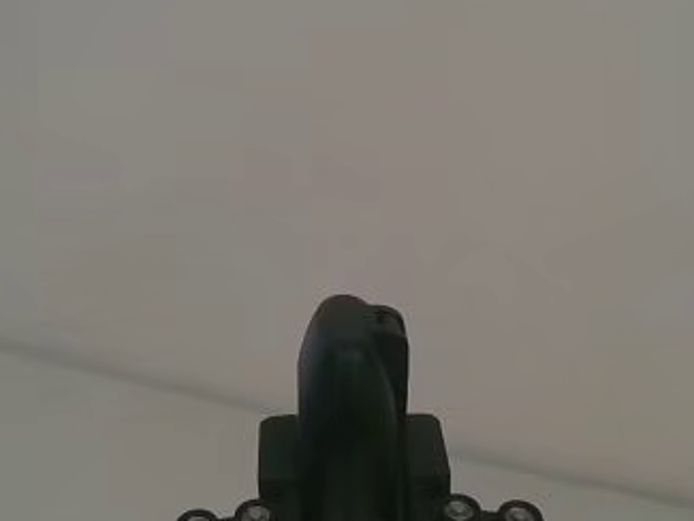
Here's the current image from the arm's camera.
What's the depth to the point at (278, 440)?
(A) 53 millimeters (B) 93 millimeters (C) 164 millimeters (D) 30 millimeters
(C) 164 millimeters

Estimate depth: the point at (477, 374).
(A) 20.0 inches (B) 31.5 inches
(A) 20.0 inches

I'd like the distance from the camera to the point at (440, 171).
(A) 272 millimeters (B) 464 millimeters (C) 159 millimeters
(B) 464 millimeters

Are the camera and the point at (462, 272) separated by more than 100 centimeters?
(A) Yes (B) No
(B) No

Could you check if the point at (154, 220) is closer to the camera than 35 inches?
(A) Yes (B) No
(A) Yes

